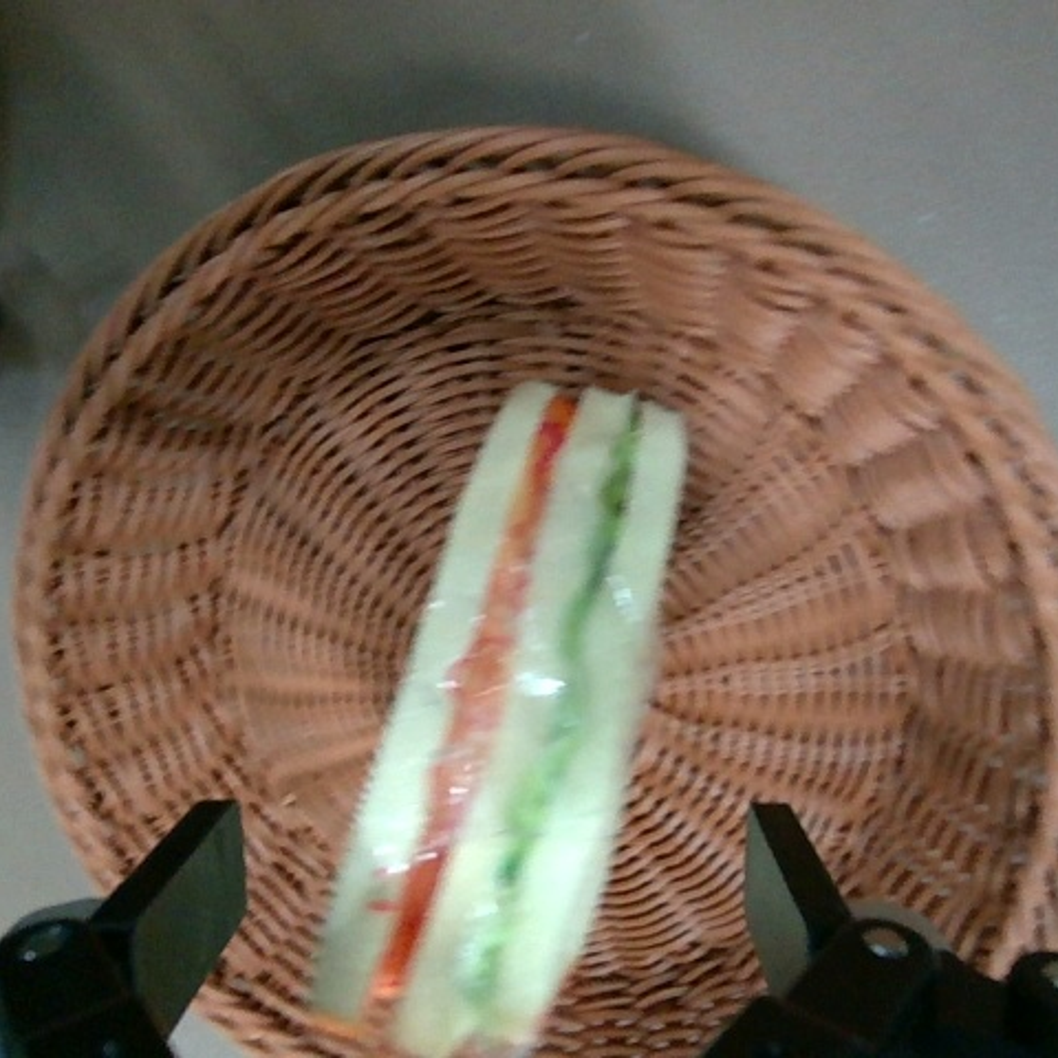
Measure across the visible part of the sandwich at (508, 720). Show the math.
Real span ≈ 5.1 cm
Edge pixels: (400, 686), (629, 759)
Span in the image = √((629 − 400)² + (759 − 686)²) = 240 px
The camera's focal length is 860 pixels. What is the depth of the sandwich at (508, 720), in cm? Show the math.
Depth = focal length × real span ÷ span in the image = 860 × 5.1 ÷ 240 = 18.3 cm
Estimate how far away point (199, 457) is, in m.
0.254
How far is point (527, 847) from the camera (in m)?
0.165
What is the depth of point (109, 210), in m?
0.266
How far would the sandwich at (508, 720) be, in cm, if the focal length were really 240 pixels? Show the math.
Depth = focal length × real span ÷ span in the image = 240 × 5.1 ÷ 240 = 5.1 cm
